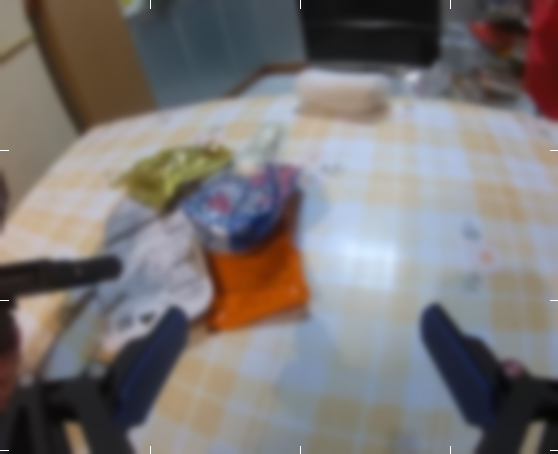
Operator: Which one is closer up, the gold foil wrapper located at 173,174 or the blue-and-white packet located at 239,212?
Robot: the blue-and-white packet
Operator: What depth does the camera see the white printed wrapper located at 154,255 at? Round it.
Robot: roughly 9 inches
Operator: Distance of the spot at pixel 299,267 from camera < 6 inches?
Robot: no
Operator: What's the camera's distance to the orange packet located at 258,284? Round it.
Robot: roughly 8 inches
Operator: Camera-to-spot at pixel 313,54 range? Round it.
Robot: roughly 68 inches
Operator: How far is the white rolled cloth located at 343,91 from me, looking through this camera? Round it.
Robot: roughly 13 inches
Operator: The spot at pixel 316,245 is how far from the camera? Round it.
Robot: roughly 9 inches
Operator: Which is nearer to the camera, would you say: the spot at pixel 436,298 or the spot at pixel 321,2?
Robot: the spot at pixel 436,298
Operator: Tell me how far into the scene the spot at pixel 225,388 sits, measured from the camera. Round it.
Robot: roughly 7 inches
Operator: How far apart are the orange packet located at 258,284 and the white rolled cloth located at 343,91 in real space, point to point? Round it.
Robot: roughly 11 inches
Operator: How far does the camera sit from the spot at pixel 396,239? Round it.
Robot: roughly 8 inches
